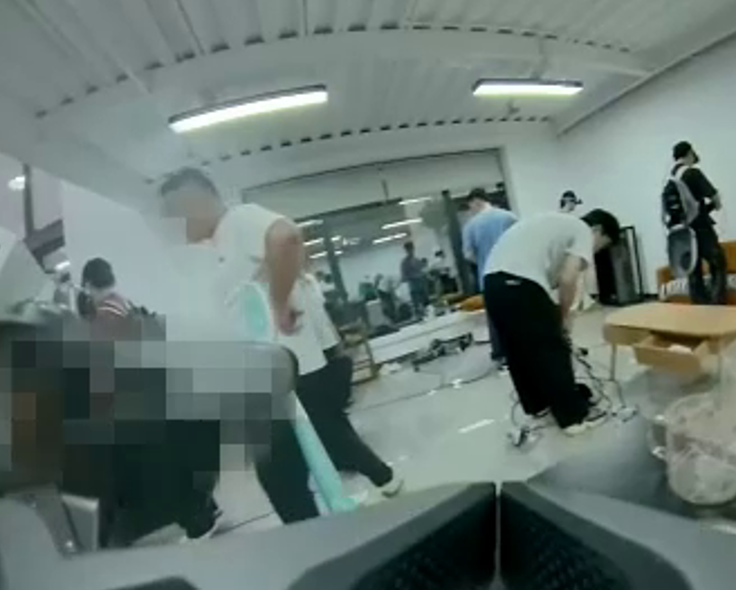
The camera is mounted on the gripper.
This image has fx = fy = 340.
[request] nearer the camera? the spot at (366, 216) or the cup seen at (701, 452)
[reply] The cup seen at (701, 452).
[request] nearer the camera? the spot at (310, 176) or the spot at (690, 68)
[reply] The spot at (690, 68).
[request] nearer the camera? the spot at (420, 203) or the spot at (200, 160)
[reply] The spot at (200, 160).
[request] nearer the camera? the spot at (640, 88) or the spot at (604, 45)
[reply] The spot at (604, 45).
